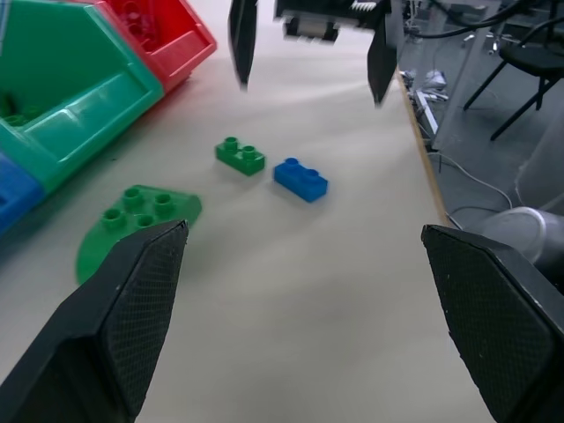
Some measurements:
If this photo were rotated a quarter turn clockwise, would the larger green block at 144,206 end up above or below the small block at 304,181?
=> Above
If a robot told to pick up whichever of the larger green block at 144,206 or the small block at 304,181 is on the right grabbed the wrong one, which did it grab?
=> The larger green block
